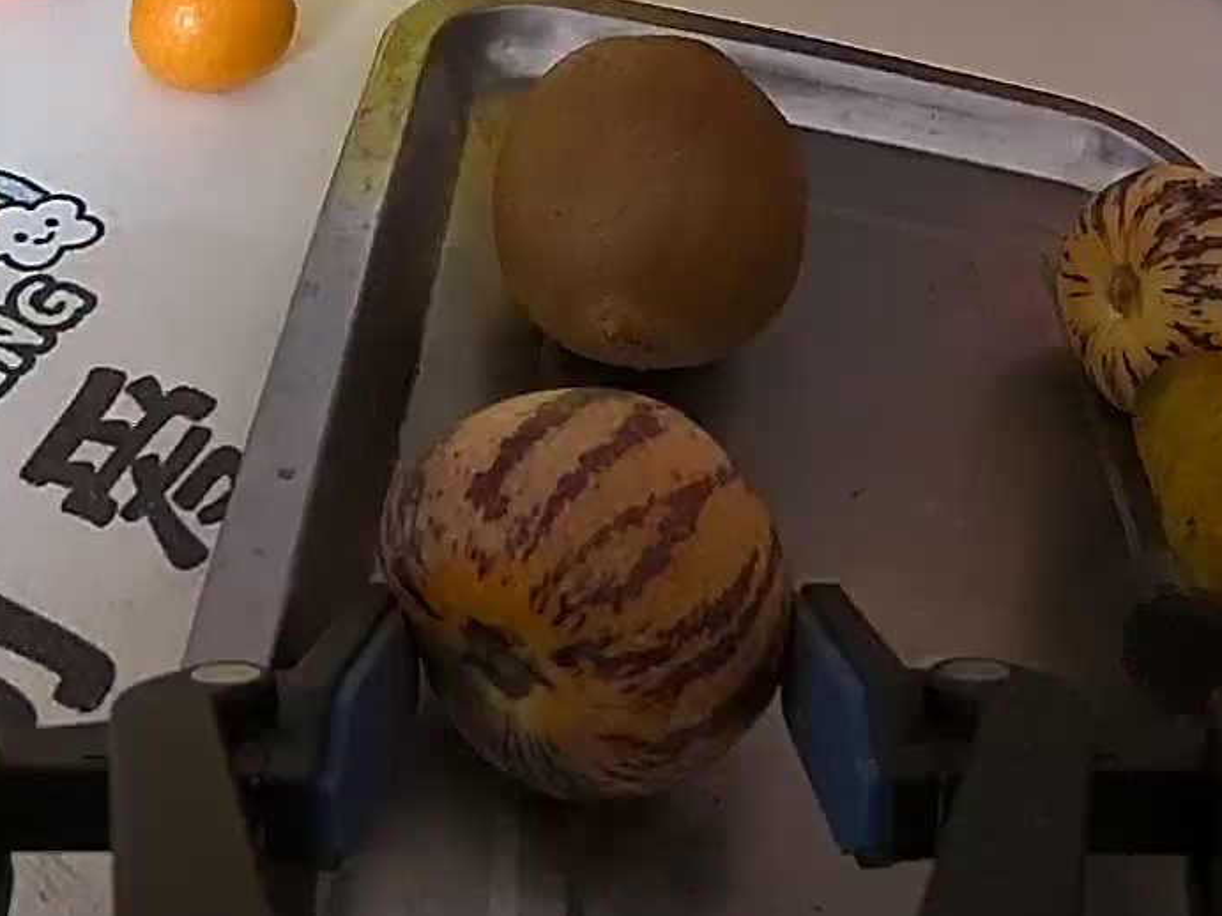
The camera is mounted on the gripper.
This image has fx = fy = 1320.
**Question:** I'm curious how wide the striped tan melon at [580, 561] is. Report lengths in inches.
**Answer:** Approximately 1.6 in

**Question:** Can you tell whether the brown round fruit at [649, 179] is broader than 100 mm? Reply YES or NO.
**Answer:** NO

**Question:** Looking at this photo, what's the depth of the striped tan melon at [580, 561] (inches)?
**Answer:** Approximately 5.3 in

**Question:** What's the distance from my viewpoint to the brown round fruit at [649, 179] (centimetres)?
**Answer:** Approximately 21.4 cm

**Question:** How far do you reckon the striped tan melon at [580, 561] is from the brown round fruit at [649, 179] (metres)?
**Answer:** Approximately 0.093 m

